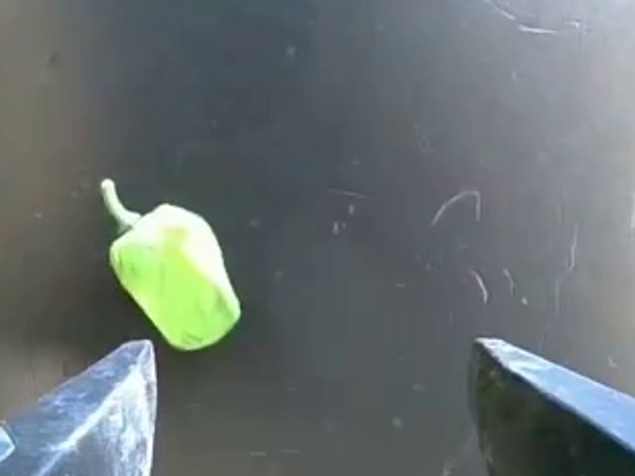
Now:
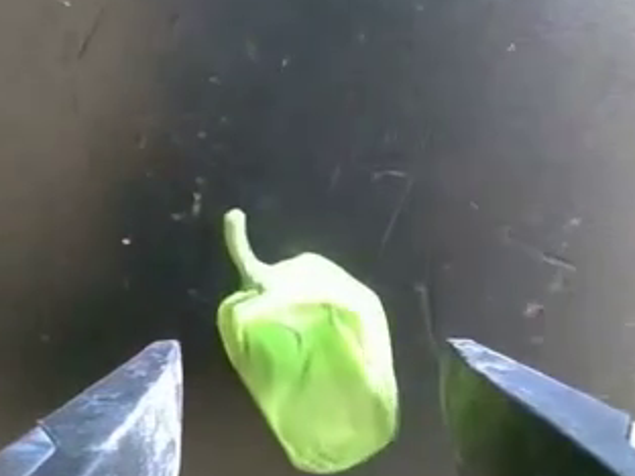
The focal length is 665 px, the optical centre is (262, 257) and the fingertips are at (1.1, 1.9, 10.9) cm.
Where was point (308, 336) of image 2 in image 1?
[159, 251]
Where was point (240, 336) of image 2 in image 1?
[116, 257]
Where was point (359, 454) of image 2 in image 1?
[216, 334]
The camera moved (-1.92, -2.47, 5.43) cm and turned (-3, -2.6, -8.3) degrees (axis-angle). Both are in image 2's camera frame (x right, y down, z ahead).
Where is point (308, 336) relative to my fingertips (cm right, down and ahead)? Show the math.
Match in image 1: (159, 251)
Lens distortion: small
With the camera's turn undone = (159, 251) rotated by (3, 2.6, 8.3) degrees = (194, 204)
Parallax in y = 204 - 336 = -132 px
Pixels from centre = 204 - 257 = -53 px
Depth = (focal length · move down - pixels from centre · move ahead) / parallax = (665 · (-2.47) - (-53) · 5.43) / (-132) = (-1642.55 - (-287.79)) / (-132) = -1354.76 / (-132) = 10.3 cm
Right of the camera = (x - centre x) · depth / focal length = (308 - 262) · 10.3 / 665 = 0.7 cm
Down from the camera = (y - centre y) · depth / focal length = (336 - 257) · 10.3 / 665 = 1.2 cm
From the fingertips = (right, down, depth) - fingertips = (0.7, 1.2, 10.3) - (1.1, 1.9, 10.9) = (-0.4, -0.7, -0.6) cm
Would closing now pinch that exact spot? yes
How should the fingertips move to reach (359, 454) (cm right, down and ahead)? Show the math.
Match in image 1: (216, 334)
Lens distortion: small
With the camera's turn undone = (216, 334) rotated by (3, 2.6, 8.3) degrees = (238, 294)
Parallax in y = 294 - 454 = -160 px
Pixels from centre = 294 - 257 = 37 px
Depth = (focal length · move down - pixels from centre · move ahead) / parallax = (665 · (-2.47) - 37 · 5.43) / (-160) = (-1642.55 - 200.91) / (-160) = -1843.46 / (-160) = 11.5 cm
Right of the camera = (x - centre x) · depth / focal length = (359 - 262) · 11.5 / 665 = 1.7 cm
Down from the camera = (y - centre y) · depth / focal length = (454 - 257) · 11.5 / 665 = 3.4 cm
From the fingertips = (right, down, depth) - fingertips = (1.7, 3.4, 11.5) - (1.1, 1.9, 10.9) = (0.6, 1.5, 0.6) cm
Would closing now pinch that exact spot? maybe
